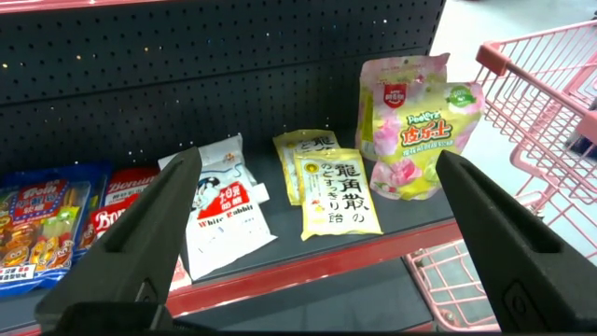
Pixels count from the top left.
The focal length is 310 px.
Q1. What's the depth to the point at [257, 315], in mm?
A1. 788 millimetres.

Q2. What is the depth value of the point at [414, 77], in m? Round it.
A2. 0.52 metres from the camera.

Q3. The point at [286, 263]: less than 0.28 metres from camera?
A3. no

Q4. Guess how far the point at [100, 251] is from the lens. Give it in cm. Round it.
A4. The depth is 8 centimetres.

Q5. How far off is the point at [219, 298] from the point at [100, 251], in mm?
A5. Approximately 426 millimetres.

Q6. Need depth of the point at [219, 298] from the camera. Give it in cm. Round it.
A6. That's 46 centimetres.

